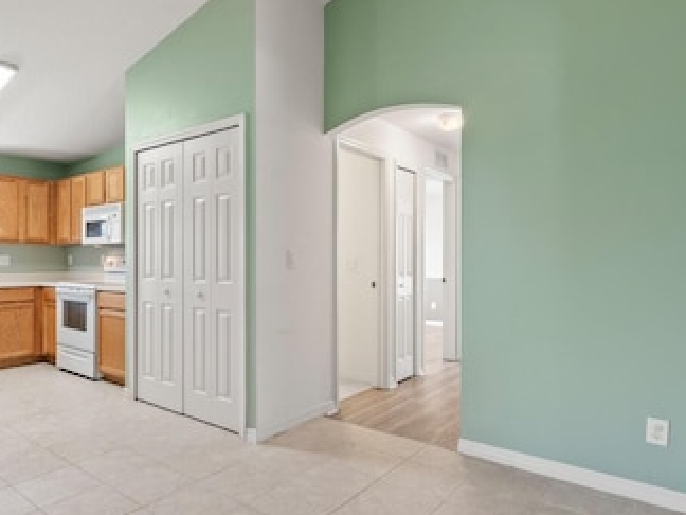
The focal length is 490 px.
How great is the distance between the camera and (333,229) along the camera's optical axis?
393 cm

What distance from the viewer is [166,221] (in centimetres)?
372

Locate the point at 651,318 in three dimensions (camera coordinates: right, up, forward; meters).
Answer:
(1.48, -0.32, 2.91)

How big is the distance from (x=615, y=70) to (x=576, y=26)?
332 millimetres

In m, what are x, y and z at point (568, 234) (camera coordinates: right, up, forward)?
(1.17, 0.12, 3.07)

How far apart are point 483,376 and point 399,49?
2.22 m

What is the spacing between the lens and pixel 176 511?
2.25m

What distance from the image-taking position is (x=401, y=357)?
5.07m

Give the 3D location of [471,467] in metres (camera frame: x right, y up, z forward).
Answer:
(0.68, -1.23, 3.12)

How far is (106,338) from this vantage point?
4361mm

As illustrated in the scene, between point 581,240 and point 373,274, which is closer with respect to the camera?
point 581,240

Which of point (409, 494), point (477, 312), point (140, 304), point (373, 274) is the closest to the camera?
point (409, 494)

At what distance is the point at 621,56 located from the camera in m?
2.97

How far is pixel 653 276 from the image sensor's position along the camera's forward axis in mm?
2908

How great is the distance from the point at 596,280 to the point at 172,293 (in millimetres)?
2741

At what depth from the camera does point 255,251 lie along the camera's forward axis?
3250mm

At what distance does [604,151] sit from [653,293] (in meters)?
0.77

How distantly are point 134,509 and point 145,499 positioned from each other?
11 centimetres

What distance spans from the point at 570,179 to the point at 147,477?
287 centimetres

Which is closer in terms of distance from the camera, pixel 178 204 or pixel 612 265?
pixel 612 265

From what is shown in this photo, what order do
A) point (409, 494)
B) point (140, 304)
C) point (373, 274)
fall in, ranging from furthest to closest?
point (373, 274)
point (140, 304)
point (409, 494)

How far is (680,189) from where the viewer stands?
2.86 meters
